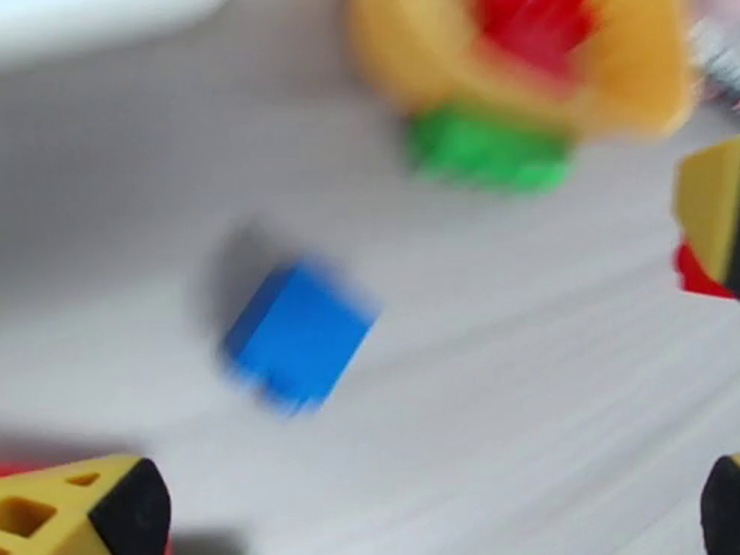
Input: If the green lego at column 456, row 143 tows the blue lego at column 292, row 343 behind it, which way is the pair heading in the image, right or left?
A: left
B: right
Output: B
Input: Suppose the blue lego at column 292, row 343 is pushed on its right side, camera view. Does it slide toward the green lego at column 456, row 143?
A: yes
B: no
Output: B
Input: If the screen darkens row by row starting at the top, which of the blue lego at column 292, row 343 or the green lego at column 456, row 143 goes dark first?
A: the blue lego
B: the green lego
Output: B
